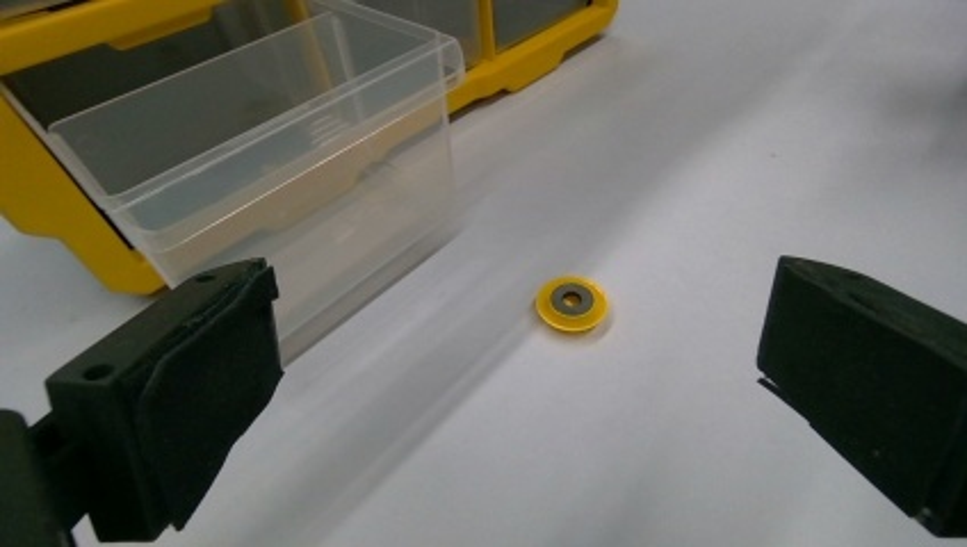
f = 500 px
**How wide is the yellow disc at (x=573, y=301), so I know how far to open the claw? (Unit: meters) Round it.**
Maybe 0.03 meters.

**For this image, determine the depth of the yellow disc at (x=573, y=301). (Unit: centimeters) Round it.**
I'd estimate 21 centimeters.

